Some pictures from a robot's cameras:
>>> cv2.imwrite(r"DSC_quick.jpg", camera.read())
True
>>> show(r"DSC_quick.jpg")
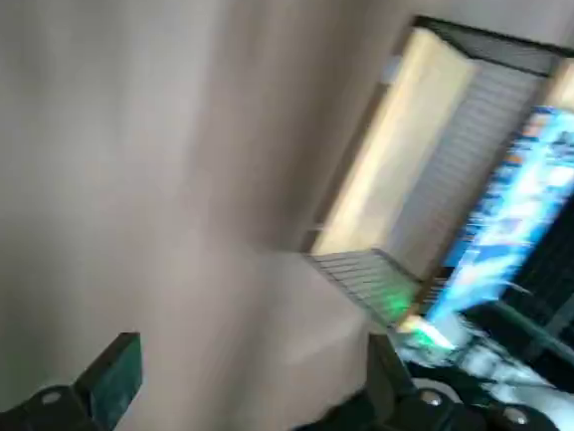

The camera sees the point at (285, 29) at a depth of 31.0 cm.
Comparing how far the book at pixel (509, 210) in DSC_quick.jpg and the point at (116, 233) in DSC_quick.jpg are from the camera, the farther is the book at pixel (509, 210) in DSC_quick.jpg.
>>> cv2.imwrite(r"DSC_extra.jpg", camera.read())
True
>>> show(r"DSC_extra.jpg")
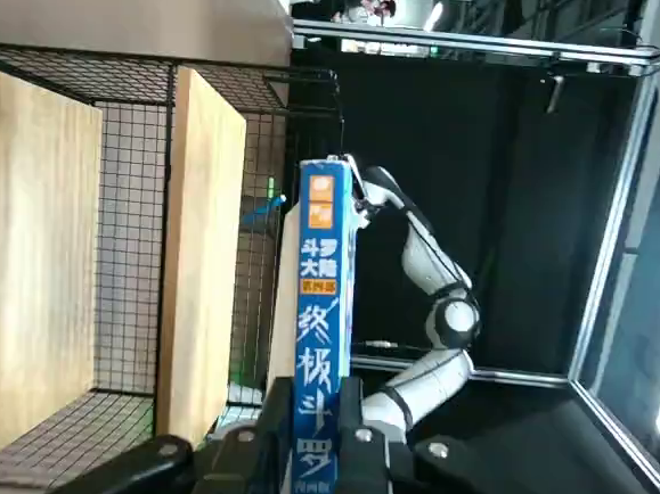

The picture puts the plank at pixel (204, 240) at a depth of 33.9 cm.
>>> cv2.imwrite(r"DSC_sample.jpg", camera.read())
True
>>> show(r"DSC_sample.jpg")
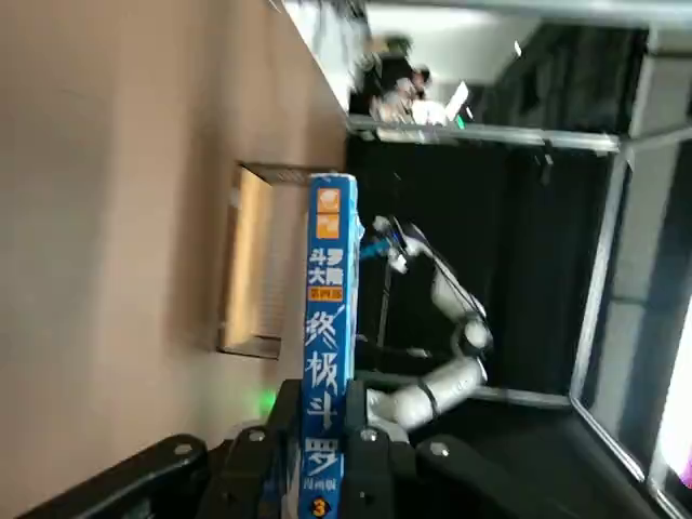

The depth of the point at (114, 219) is 37.7 cm.
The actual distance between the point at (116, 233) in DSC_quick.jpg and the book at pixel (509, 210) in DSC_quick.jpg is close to 36.5 cm.
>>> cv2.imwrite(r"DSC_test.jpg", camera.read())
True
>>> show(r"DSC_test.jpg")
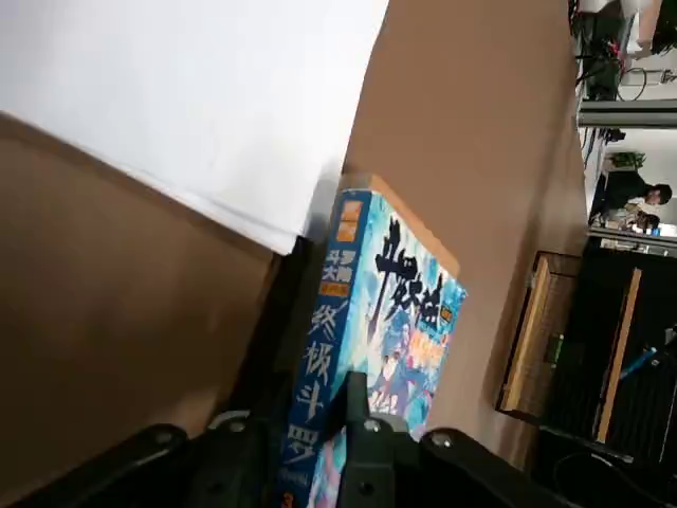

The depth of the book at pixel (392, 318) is 17.7 cm.
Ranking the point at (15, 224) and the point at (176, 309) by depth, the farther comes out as the point at (176, 309).
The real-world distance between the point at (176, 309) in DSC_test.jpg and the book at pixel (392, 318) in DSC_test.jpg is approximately 8.7 cm.
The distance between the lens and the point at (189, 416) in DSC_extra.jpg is 32.7 cm.
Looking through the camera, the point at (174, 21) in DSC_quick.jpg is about 25.5 cm away.
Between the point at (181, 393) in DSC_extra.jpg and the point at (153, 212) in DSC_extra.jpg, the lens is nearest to the point at (181, 393) in DSC_extra.jpg.
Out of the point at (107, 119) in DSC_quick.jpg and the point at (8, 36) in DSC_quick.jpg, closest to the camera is the point at (8, 36) in DSC_quick.jpg.
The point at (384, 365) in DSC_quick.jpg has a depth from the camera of 11.5 cm.
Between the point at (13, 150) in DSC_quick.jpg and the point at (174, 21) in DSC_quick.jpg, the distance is 13.3 cm.
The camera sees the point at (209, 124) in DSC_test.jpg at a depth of 13.3 cm.
